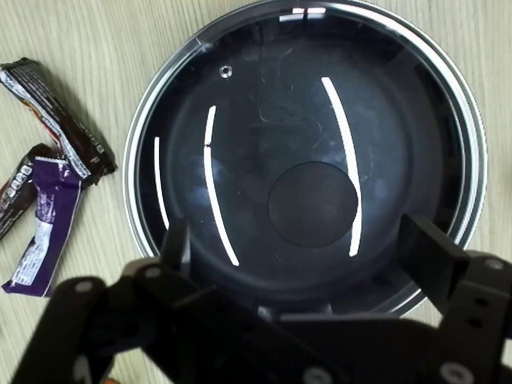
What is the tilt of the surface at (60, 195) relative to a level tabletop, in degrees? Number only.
29
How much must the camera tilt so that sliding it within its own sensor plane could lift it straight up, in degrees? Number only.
76
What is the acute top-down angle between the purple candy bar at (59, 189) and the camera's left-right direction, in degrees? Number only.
70
